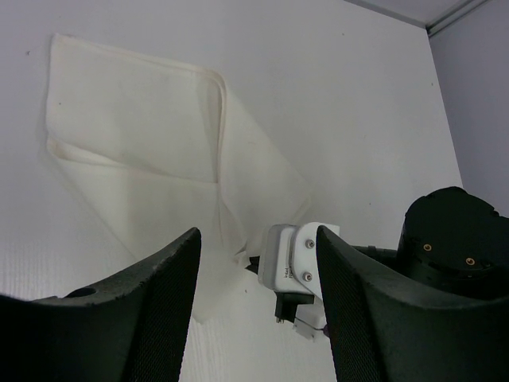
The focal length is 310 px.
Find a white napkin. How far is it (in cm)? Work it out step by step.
Pixel: (161, 149)
Opposite edges: (65, 37), (245, 245)
Size in pixels = sqrt((245 - 65)^2 + (245 - 37)^2) = 275 px
True size: about 31.8 cm
Distance = focal length * true size / size in pixels = 310 * 31.8 / 275 = 35.8 cm
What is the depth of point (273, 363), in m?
0.395
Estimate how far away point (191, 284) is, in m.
0.128
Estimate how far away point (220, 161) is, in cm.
40.8
